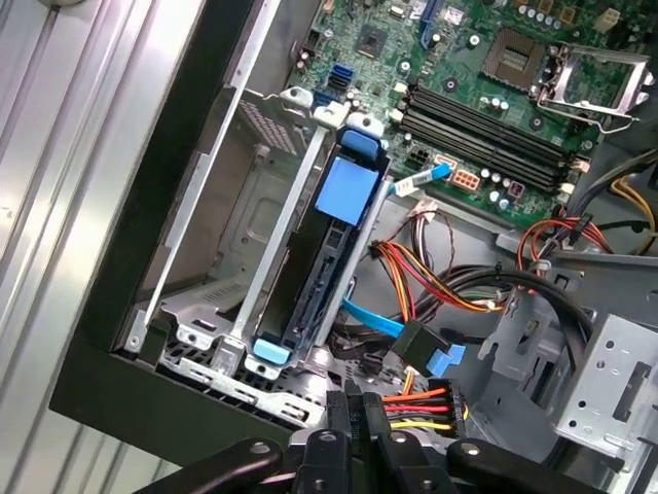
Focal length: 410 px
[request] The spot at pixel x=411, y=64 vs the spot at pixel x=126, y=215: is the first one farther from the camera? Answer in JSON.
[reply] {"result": true}
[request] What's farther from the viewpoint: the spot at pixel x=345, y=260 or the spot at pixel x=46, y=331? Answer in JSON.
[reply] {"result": "spot at pixel x=46, y=331"}
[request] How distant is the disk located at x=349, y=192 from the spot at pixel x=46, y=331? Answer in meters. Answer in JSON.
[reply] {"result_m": 0.328}
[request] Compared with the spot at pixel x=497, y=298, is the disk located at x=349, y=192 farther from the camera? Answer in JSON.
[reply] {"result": false}
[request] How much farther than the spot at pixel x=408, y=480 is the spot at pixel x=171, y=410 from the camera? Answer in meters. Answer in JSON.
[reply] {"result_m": 0.095}
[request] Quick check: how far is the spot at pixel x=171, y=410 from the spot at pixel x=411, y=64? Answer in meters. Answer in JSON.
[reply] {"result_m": 0.297}
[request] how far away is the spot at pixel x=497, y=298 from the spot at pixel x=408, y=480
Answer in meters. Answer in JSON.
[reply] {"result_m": 0.254}
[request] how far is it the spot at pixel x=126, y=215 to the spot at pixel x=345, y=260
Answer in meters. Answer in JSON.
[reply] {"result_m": 0.101}
